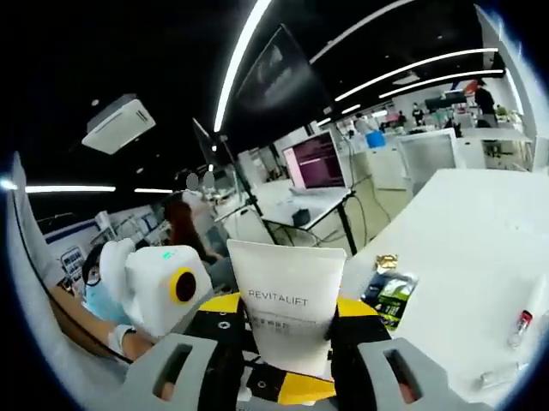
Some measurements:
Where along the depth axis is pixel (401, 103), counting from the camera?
13.3 ft.
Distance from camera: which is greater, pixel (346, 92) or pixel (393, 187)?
Pixel (346, 92).
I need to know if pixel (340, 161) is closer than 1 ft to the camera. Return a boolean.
False
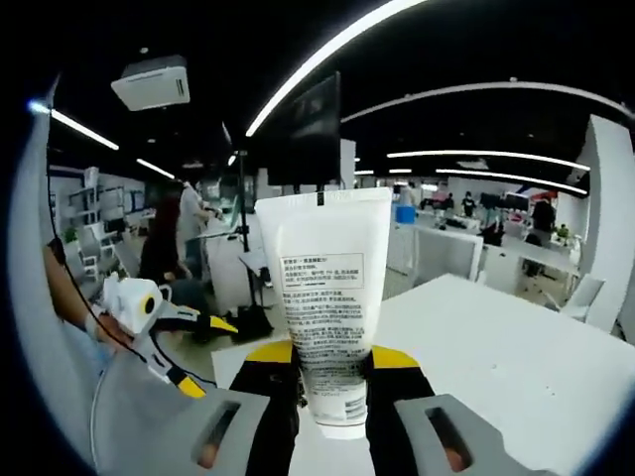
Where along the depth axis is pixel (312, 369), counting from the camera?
0.3 ft.
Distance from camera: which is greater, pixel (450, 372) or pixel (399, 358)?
Pixel (450, 372).
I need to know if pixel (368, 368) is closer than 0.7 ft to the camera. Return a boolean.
True
